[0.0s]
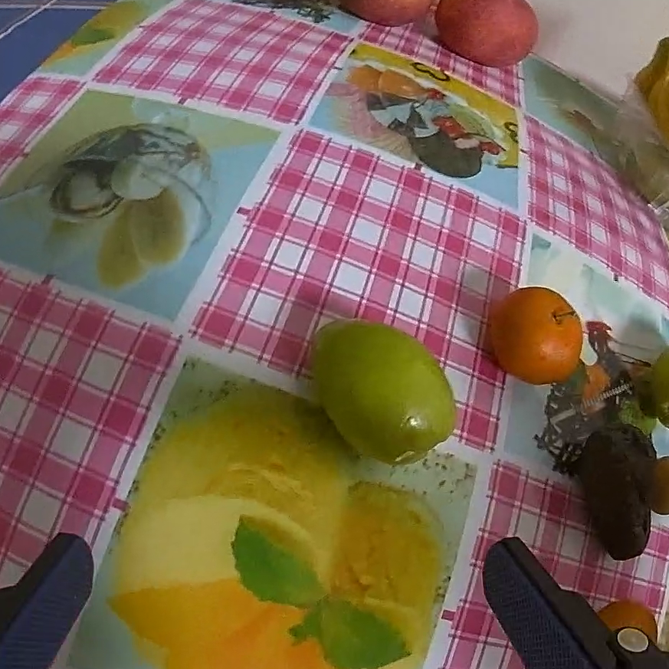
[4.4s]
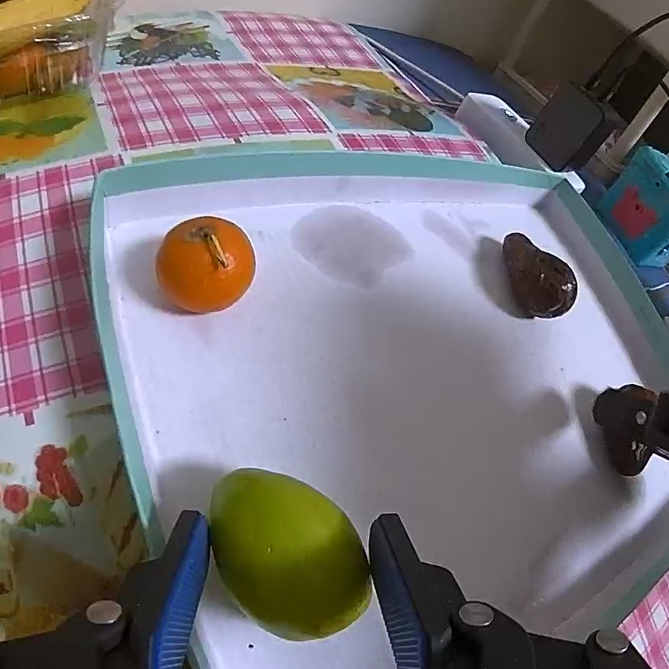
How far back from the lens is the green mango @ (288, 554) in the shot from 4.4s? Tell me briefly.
About 105 mm from the camera.
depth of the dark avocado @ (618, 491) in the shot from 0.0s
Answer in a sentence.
It's roughly 140 mm from the lens.
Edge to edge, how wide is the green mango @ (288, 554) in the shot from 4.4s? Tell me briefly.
37 mm, roughly.
